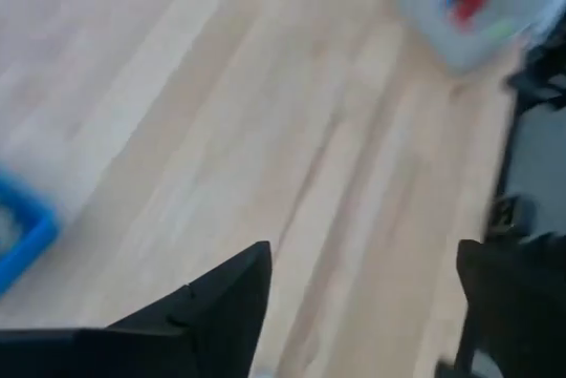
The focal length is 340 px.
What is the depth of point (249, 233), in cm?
35.6
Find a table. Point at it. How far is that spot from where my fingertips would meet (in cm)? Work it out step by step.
Where the fingertips would meet: pixel (363, 252), depth ~ 11.0 cm
Table: pixel (361, 264), depth ~ 37.5 cm
Ahead = object depth - fingertip depth = 37.5 - 11.0 = 26.5 cm
Right of the fingertips ~ 2.2 cm
Down from the fingertips ~ 5.9 cm
Total distance = sqrt(ahead**2 + right**2 + down**2) = sqrt(26.5**2 + 2.2**2 + 5.9**2) = 27.2 cm
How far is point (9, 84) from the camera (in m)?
0.34
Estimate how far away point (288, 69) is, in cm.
42.1
